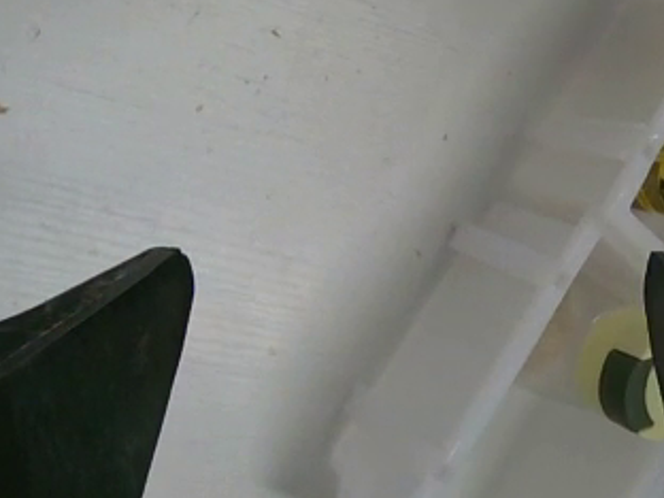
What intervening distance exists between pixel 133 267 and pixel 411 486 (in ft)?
0.73

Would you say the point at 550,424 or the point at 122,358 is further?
the point at 550,424

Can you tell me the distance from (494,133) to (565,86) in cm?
4.7

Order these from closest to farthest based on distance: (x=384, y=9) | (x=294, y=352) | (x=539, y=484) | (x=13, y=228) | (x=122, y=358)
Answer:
(x=122, y=358), (x=13, y=228), (x=384, y=9), (x=294, y=352), (x=539, y=484)

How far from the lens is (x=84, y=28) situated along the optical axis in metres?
0.31

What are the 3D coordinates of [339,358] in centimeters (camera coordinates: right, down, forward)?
(0.4, 4.9, 38.9)

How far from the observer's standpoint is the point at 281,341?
1.230 ft

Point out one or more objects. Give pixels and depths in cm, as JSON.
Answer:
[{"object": "tray", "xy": [503, 337], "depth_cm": 33.7}]

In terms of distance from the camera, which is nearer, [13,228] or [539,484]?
[13,228]

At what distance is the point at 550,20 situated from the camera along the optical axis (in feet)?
1.28

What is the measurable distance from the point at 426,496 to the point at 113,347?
23.0 centimetres

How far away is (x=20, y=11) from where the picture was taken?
0.30 m

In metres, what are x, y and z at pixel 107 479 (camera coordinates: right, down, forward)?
(-0.031, 0.032, 0.124)

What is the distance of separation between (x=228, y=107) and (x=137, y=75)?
0.122ft

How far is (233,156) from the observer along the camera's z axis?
345 millimetres

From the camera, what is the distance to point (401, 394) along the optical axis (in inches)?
14.81

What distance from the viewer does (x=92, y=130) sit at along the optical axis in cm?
32.1

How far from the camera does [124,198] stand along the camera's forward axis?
1.088 feet
